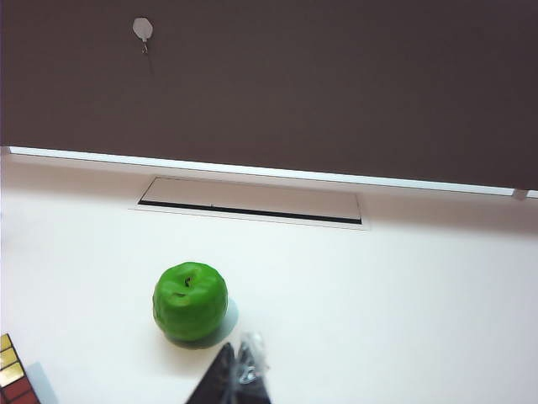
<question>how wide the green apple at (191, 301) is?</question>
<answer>Approx. 0.077 m</answer>
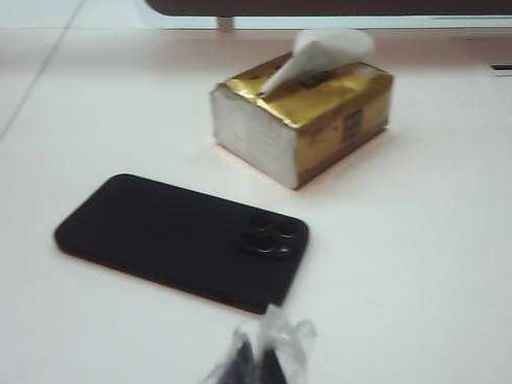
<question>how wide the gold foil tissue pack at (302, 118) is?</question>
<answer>Approx. 0.148 m</answer>
